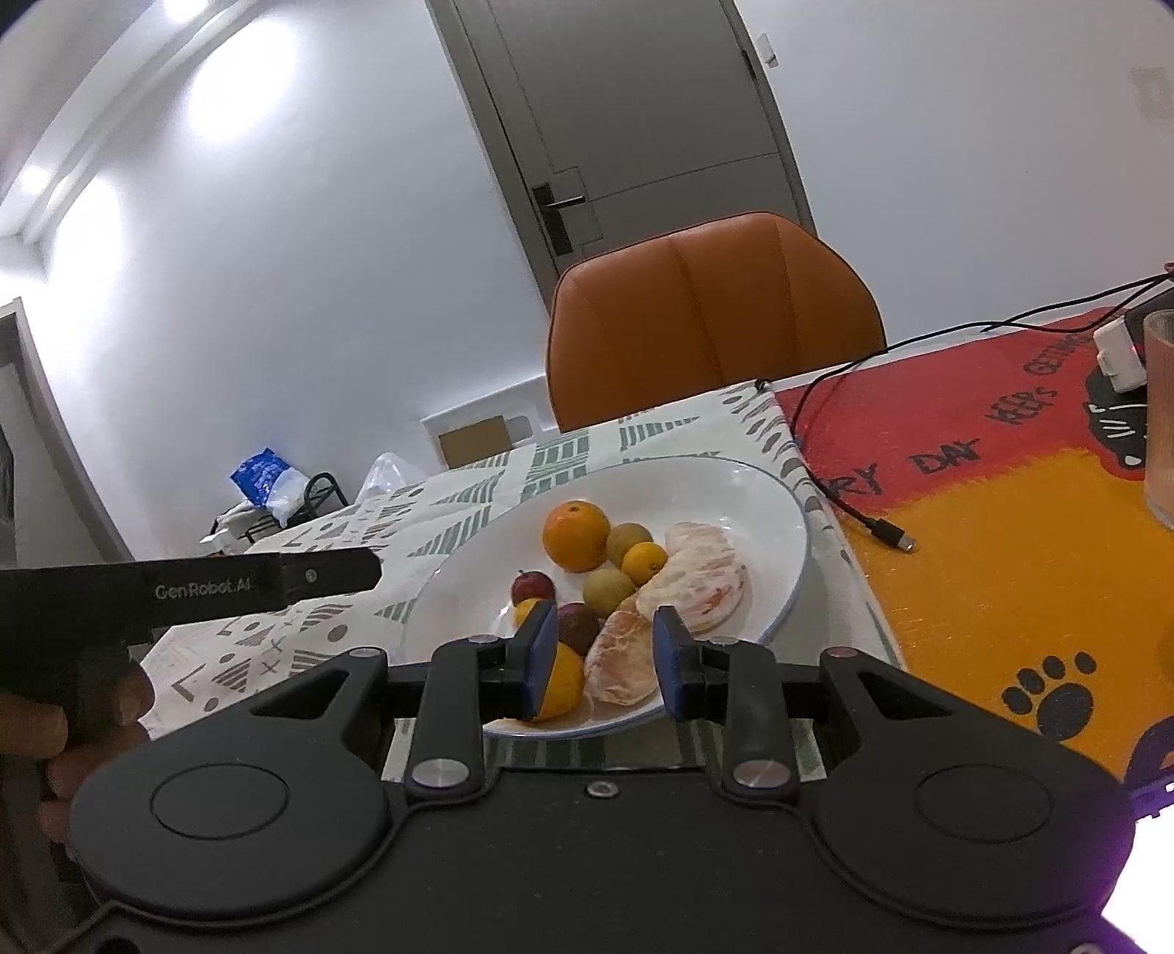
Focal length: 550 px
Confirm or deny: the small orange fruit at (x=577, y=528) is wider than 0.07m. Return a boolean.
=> false
